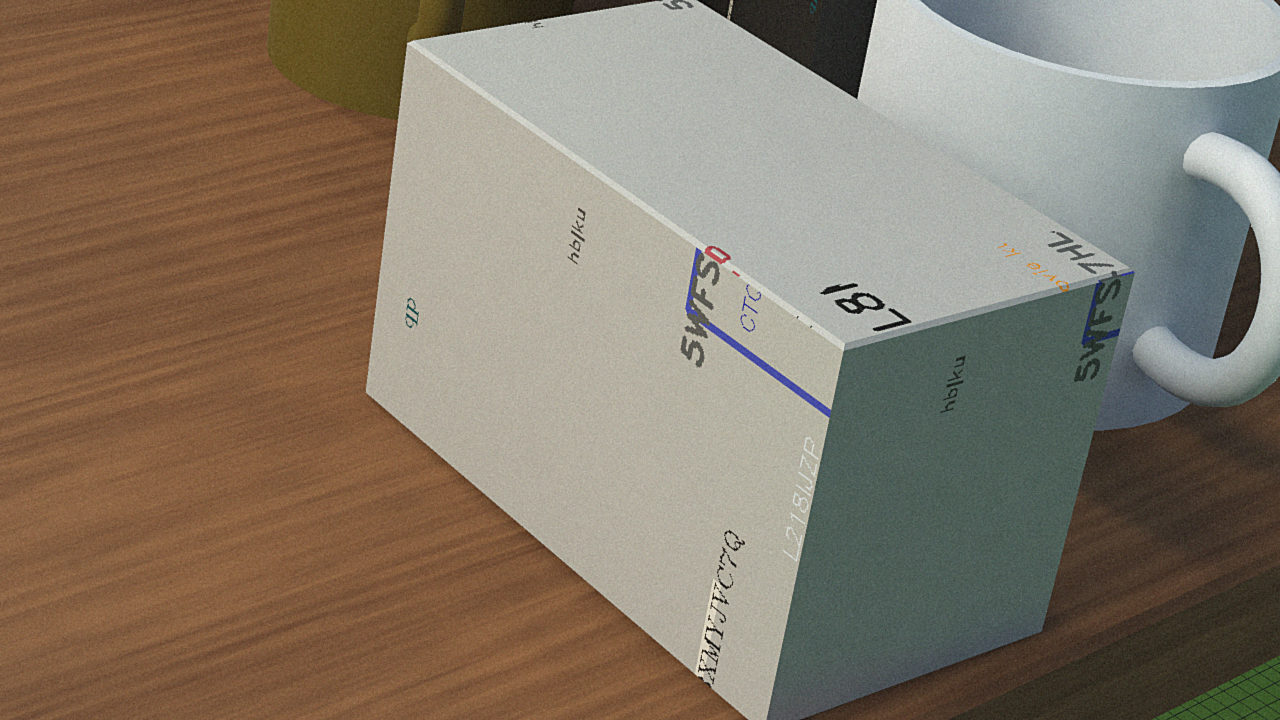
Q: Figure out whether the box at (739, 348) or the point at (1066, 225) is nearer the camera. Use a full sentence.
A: Looking at the point at (1066, 225) and the box at (739, 348), the camera sits closer to the box at (739, 348).
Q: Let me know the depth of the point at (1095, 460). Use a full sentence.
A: The distance from the camera to the point at (1095, 460) is 60.2 cm.
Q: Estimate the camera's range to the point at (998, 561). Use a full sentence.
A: From where the picture was taken, the point at (998, 561) is about 52.1 cm away.
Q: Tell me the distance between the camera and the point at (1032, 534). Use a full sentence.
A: Judging by eye, the point at (1032, 534) is 52.4 cm from the camera.
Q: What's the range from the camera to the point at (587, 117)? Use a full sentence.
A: From the lens, the point at (587, 117) is about 52.5 cm away.
